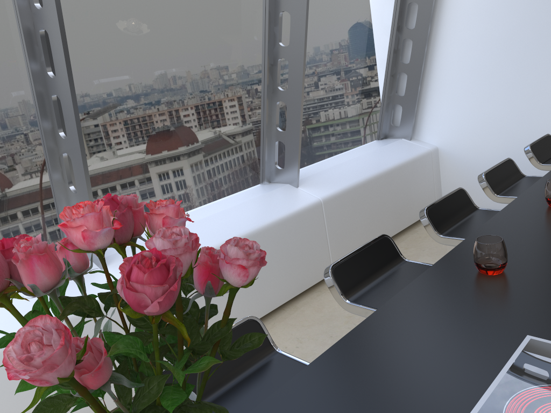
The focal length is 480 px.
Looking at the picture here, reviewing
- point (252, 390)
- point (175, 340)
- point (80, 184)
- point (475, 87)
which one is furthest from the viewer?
point (475, 87)

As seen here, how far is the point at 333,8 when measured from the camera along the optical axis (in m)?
3.59

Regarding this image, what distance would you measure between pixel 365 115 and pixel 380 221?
3.52 feet

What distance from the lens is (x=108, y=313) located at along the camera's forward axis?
238cm

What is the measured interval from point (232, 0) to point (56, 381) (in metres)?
2.88

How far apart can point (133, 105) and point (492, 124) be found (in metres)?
2.94

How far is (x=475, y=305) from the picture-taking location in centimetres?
130

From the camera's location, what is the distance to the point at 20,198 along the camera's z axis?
243cm

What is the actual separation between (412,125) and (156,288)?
4.33 metres

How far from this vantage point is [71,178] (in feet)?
8.41

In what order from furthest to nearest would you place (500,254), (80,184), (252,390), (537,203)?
(80,184) → (537,203) → (500,254) → (252,390)

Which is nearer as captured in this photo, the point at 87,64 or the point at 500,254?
the point at 500,254

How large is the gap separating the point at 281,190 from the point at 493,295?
226 centimetres

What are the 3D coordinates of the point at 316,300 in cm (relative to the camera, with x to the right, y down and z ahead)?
(28, 65, 331)

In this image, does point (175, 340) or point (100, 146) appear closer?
point (175, 340)

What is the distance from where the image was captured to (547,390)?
95 centimetres

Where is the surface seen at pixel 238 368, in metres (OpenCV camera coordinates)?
(-0.11, 0.47, 1.38)

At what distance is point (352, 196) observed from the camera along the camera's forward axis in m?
3.63

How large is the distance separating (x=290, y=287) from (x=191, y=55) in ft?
5.35

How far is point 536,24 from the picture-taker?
11.7ft

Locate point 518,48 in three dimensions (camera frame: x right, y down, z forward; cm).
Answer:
(188, -122, 369)

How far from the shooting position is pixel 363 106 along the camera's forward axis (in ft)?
14.2

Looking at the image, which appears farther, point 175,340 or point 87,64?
point 87,64
